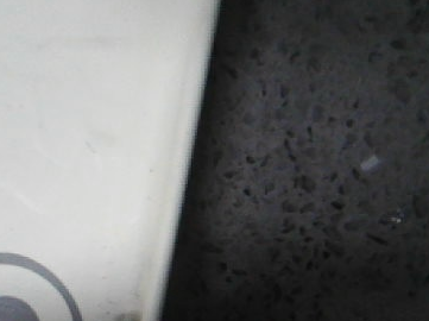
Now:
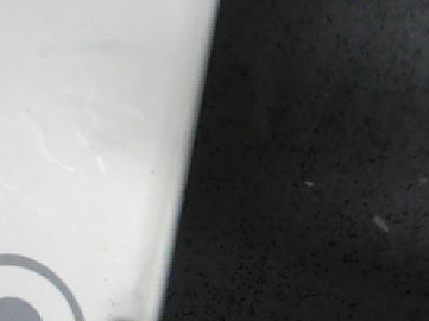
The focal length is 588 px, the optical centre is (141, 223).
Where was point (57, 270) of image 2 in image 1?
moved
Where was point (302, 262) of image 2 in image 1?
[424, 214]
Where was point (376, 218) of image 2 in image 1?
out of view
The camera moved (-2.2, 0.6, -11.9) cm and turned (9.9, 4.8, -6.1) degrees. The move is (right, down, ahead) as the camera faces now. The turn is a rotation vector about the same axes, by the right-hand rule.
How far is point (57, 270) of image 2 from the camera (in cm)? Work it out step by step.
Same point in image 1: it moved, so can't triangulate
Depth by eye ~ 12.4 cm
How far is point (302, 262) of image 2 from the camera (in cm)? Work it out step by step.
Same point in image 1: (424, 214)
Lens distortion: small
Corrected for the turn = (424, 214) rotated by (-9.9, -4.8, 6.1) degrees = (364, 342)
Parallax in y = 342 - 262 = 80 px
Pixels from centre = 342 - 223 = 119 px
Depth = (focal length * move down - pixels from centre * move ahead) / parallax = (588 * 0.6 - 119 * (-11.9)) / 80 = (352.8 - (-1416.1)) / 80 = 1768.9 / 80 = 22.1 cm
